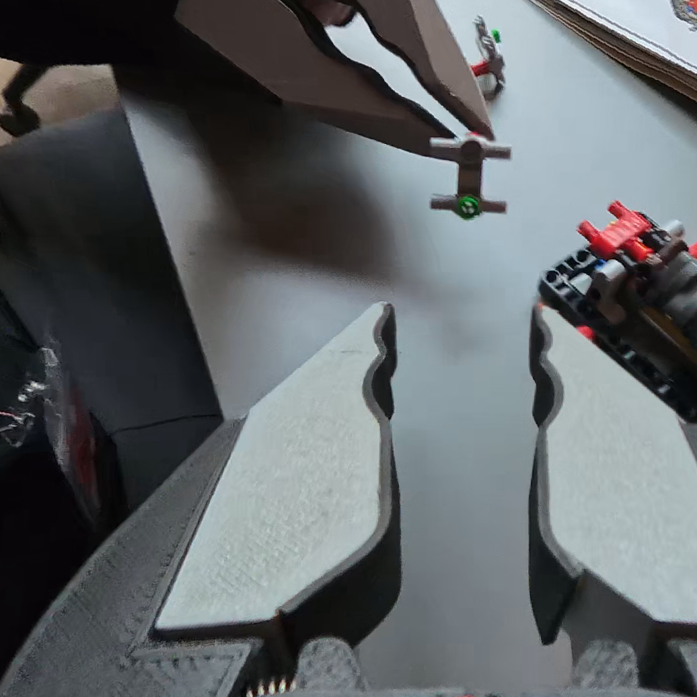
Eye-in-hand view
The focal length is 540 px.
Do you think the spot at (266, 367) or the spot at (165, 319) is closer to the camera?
spot at (266, 367)
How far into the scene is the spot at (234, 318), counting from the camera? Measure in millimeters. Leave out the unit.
208
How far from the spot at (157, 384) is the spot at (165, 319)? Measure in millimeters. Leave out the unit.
41
